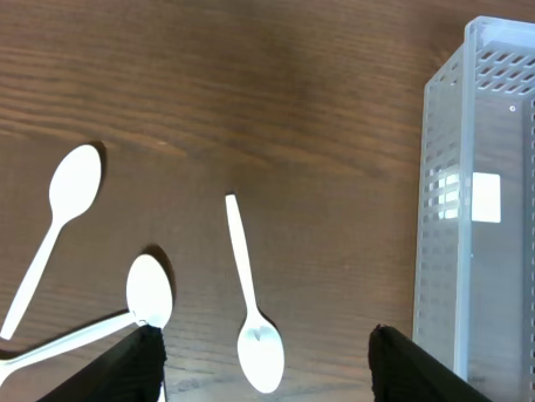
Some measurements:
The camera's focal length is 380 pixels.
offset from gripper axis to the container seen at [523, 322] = right: 23.7 cm; down: 16.8 cm
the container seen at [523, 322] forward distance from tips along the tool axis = 19.2 cm
